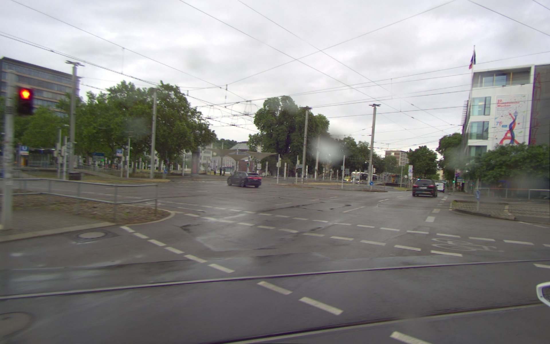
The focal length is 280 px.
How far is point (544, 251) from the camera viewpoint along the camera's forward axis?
576 centimetres

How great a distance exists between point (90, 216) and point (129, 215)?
0.98 meters

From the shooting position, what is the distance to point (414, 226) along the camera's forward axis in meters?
8.04

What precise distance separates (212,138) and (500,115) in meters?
42.1

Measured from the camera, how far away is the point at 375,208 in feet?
41.2

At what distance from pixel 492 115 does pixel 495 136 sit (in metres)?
2.70

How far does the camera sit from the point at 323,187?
33382 millimetres

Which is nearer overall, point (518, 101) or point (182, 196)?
point (182, 196)

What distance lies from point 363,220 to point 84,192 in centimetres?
1429

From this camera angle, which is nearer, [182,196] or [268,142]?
[182,196]

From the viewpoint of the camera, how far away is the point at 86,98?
193 ft

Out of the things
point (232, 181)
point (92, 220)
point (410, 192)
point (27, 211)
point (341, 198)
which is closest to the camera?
point (92, 220)

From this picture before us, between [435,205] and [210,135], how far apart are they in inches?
1613

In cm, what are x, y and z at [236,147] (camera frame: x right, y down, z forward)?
(-947, -583, 6534)

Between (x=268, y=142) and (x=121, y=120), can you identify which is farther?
(x=268, y=142)

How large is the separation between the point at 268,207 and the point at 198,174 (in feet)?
138

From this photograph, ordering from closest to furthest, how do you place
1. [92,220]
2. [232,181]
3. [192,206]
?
[92,220], [192,206], [232,181]

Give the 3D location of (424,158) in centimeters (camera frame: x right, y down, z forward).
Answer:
(3947, -396, 7569)

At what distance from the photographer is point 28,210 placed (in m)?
8.30

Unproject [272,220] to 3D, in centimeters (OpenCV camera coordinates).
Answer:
(-13, 134, 840)

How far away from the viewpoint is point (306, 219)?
8.87 metres

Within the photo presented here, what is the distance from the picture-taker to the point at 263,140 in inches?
3069

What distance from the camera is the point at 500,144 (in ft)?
103
